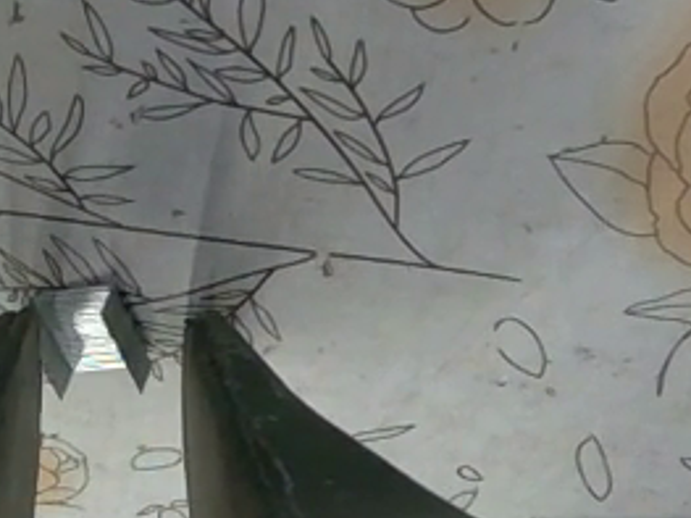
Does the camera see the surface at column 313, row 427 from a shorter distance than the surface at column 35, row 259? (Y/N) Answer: Y
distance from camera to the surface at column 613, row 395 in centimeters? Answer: Around 15.6 centimeters
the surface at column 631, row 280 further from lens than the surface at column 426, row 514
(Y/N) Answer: Y
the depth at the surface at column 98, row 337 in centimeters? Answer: Around 15.1 centimeters
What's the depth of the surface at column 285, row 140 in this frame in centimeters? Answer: Around 13.2 centimeters
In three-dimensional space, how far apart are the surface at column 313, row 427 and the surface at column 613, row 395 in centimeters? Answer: Around 6.5 centimeters
